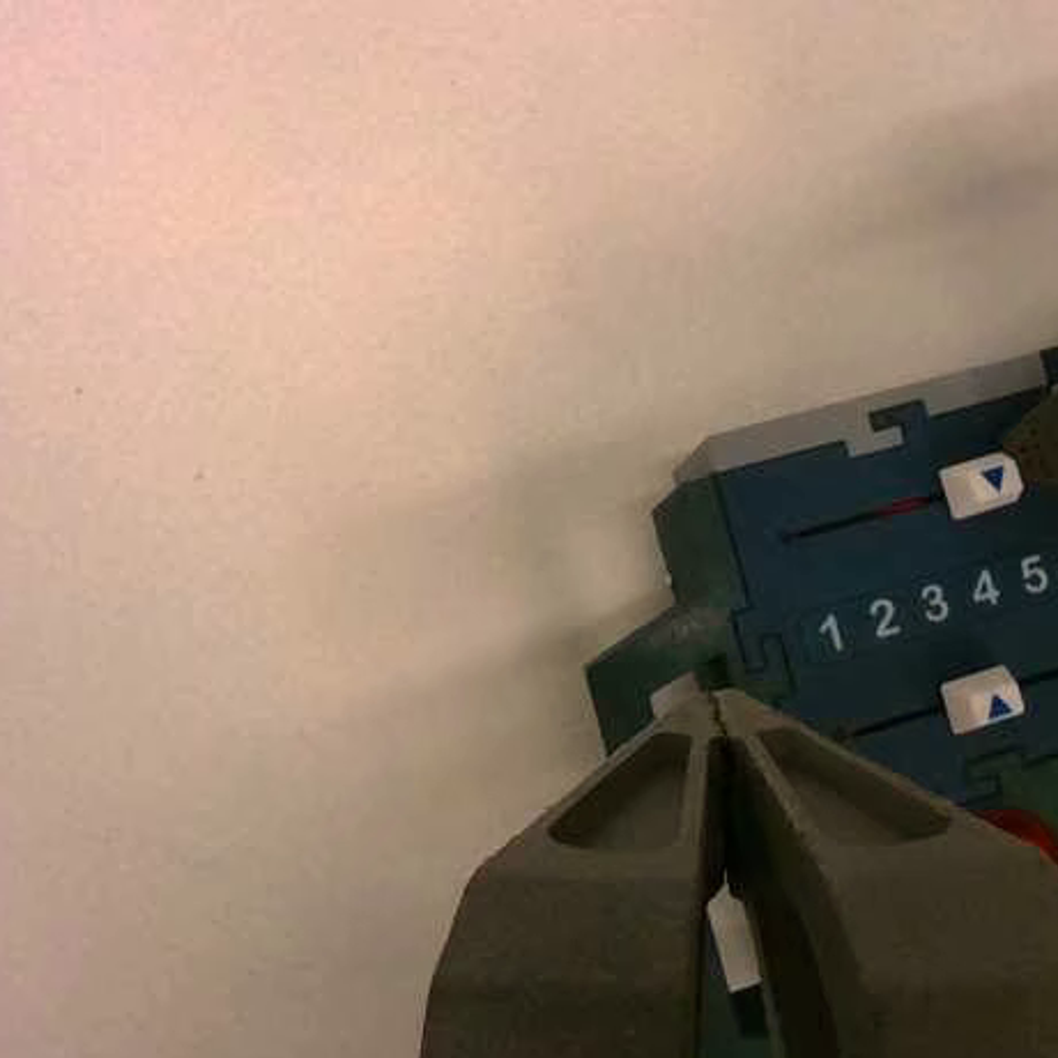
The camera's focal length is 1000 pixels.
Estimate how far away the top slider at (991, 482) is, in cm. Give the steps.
Real size ≈ 2.1 cm
Opposite edges: (943, 497), (1021, 474)
Size in the image = √((1021 - 943)² + (497 - 474)²) = 81 px
Distance = focal length × real size / size in the image = 1000 × 2.1 / 81 = 25.9 cm
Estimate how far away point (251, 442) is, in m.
0.342
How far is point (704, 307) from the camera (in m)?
0.360
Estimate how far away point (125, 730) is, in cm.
33.3
